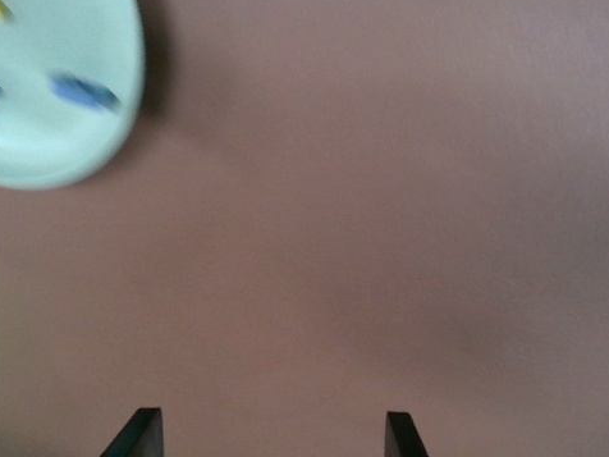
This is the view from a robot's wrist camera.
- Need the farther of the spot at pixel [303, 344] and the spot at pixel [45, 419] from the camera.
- The spot at pixel [45, 419].
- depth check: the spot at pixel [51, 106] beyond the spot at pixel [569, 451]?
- No.
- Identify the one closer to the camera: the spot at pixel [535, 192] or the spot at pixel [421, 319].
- The spot at pixel [535, 192].
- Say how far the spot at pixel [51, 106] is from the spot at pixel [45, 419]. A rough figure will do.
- 33 cm.
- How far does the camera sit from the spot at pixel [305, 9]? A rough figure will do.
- 28 cm.
